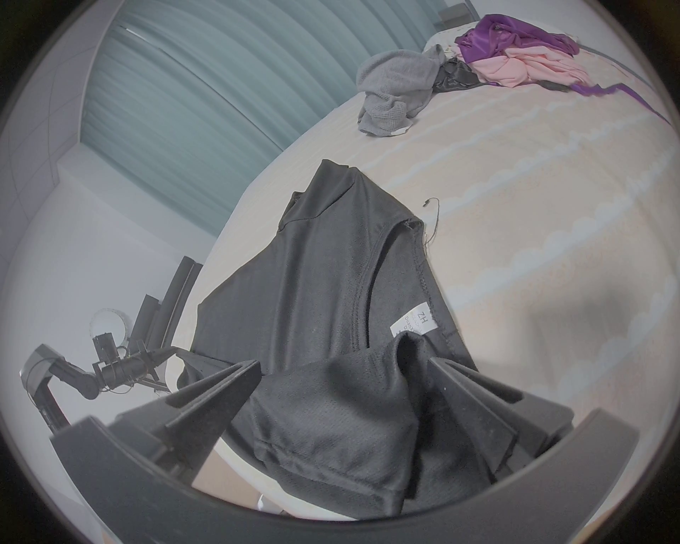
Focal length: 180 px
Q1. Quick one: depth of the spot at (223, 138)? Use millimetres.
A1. 1209 millimetres

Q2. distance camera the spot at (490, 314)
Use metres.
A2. 0.090 metres

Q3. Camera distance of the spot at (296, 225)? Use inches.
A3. 10.8 inches

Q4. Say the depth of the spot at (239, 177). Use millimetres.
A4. 1566 millimetres

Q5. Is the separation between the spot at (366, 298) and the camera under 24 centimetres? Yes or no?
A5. yes

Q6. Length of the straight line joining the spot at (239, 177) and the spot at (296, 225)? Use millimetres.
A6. 1811 millimetres

